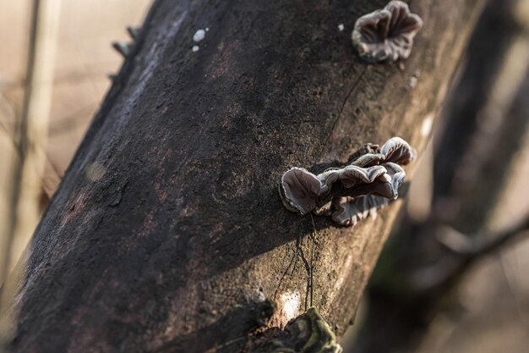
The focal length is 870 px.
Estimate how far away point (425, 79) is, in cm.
39.7
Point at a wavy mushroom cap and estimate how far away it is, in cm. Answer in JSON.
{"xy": [300, 190], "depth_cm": 33.3}
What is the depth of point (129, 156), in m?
0.335
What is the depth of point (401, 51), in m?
0.384
